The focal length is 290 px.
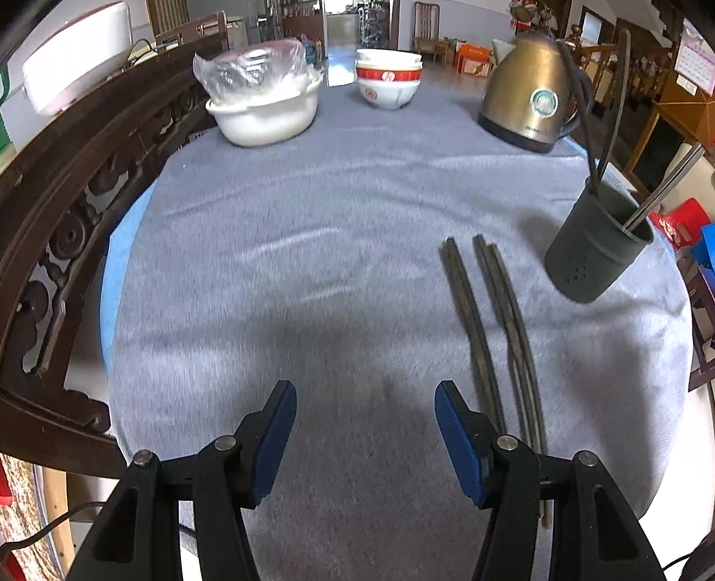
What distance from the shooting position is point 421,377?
7.65 inches

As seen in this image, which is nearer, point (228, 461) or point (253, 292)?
point (228, 461)

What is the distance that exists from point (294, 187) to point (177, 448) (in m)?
0.287

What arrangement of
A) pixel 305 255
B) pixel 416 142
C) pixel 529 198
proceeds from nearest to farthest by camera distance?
pixel 305 255, pixel 529 198, pixel 416 142

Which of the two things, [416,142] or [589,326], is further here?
[416,142]

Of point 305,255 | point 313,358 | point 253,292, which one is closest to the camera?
point 313,358

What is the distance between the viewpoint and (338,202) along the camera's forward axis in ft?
0.987

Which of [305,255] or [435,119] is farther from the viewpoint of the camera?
[435,119]

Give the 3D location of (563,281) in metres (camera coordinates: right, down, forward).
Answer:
(0.195, -0.012, 0.228)

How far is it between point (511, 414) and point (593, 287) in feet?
0.478

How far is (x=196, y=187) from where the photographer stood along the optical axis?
0.335 meters

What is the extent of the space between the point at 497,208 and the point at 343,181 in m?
0.181

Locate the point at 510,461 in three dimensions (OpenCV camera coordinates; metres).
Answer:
(0.042, 0.046, 0.061)

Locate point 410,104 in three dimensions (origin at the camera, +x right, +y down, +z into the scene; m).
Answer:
(0.100, -0.367, 0.483)

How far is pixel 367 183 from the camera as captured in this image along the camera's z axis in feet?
1.050

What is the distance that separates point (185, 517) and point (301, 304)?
0.627 feet

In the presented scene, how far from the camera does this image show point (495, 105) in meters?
0.378

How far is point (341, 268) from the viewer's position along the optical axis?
25.0cm

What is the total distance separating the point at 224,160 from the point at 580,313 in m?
0.485

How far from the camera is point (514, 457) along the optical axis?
0.205ft

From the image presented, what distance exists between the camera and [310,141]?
0.386 meters

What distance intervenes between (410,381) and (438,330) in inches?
1.83

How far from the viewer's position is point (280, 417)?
93 mm
